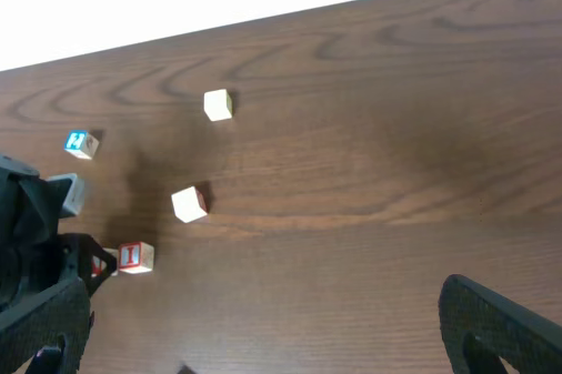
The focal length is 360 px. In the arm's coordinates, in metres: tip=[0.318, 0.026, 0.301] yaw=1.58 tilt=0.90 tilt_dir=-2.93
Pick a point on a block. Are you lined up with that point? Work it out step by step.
Block: at (189, 203)
Where the gripper would land if lowered vertically: (333, 336)
Offset right in the picture ≈ -0.157 m
Offset up in the picture ≈ 0.144 m
Picture right, in the arm's axes = (cos(yaw), sin(yaw)) = (cos(1.58), sin(1.58)) = (-0.009, 1.000)
Picture up, in the arm's axes = (-sin(yaw), cos(yaw)) = (-1.000, -0.009)
Move = offset right × picture right + offset up × picture up = -0.157 × (-0.009, 1.000) + 0.144 × (-1.000, -0.009) = (-0.143, -0.158) m
Goal = tip + move = (0.318, 0.026) + (-0.143, -0.158) = (0.175, -0.132) m
Distance to move = √((-0.143)² + (-0.158)²) = 0.213 m
Lined up (within 0.02 m)? 0.213 ≥ 0.02, so no
